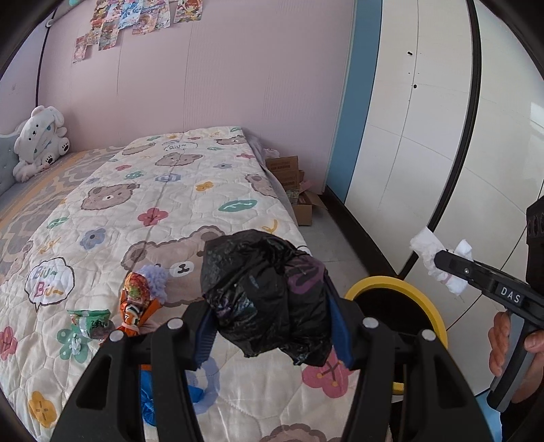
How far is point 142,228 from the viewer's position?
43.4 cm

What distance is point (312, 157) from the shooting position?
1672 millimetres

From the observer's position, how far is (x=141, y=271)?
0.864ft

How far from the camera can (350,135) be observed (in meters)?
1.351

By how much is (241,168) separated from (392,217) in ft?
2.668

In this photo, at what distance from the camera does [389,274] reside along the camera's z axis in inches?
39.14

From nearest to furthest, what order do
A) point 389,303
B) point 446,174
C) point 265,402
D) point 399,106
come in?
point 265,402 → point 389,303 → point 446,174 → point 399,106

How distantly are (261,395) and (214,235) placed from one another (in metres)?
0.330

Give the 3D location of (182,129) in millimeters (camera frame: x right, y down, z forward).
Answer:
(-692, -789, 1369)

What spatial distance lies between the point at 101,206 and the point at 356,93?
1.632m

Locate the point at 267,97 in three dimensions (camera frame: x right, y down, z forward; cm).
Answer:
(-3.2, -100.0, 132.7)

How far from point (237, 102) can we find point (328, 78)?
740 mm

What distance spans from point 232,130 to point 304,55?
0.823 m

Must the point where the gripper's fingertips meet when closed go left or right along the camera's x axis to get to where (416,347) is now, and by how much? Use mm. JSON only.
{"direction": "right", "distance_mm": 57}

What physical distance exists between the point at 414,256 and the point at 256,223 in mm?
804

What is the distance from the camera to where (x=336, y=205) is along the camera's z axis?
63.77 inches

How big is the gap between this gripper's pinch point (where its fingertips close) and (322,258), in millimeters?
1224

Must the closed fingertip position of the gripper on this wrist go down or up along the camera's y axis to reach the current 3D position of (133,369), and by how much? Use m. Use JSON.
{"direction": "down", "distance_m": 0.018}

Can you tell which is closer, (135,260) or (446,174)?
(135,260)

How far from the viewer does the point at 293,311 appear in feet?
0.298

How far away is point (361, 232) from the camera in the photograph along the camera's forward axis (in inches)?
50.39

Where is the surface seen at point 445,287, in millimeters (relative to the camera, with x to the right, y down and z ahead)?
(729, 236, 626)

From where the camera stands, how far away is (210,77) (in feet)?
3.823

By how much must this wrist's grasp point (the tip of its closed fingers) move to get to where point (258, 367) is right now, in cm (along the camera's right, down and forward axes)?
(-1.7, 13.9, 9.5)

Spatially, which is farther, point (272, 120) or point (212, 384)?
point (272, 120)

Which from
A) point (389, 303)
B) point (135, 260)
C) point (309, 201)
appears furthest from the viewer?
point (309, 201)

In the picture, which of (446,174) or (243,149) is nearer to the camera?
(446,174)
